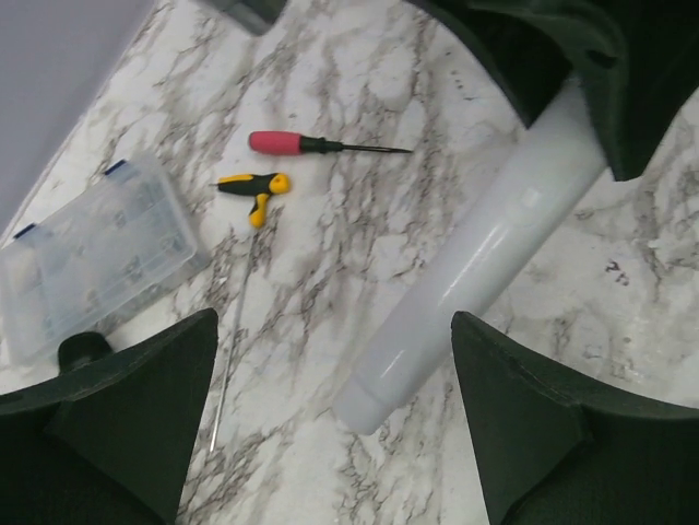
The camera depth at point <469, 223> is 17.9 centimeters.
Of point <423, 31> and point <580, 493>, the more distant from the viewpoint is point <423, 31>.
The distance between the lens and the red screwdriver at pixel <318, 143> is 41.0 centimeters.
Depth comparison of point <300, 76> and point <487, 141>: the farther is point <300, 76>.
The distance from the camera to point <229, 208> is 43.0 centimeters.
Between point <469, 223> and the red screwdriver at pixel <318, 143>, the distance is 26.5 centimeters.
